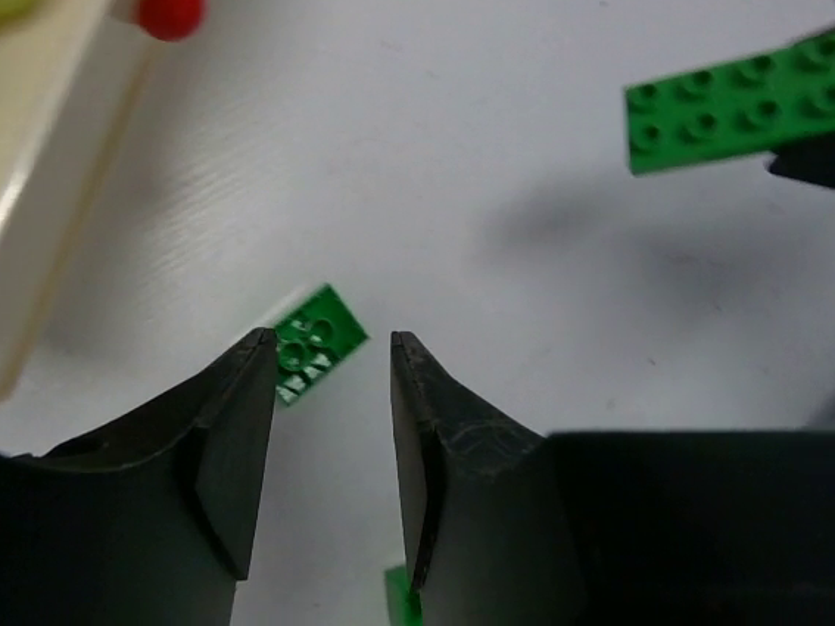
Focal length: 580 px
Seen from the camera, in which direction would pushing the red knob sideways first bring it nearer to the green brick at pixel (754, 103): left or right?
Right.
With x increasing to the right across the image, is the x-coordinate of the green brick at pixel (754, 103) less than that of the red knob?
No.
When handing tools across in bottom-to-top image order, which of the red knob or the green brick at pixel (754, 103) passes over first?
The green brick.
